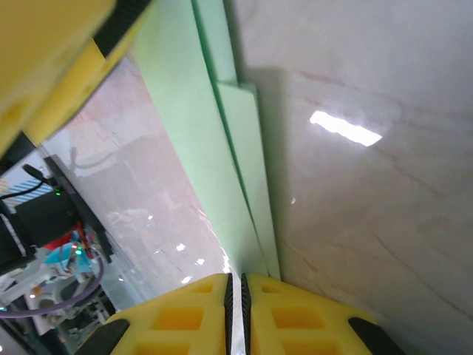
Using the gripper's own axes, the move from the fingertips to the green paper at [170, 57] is 2 cm left, 7 cm up and 1 cm forward.
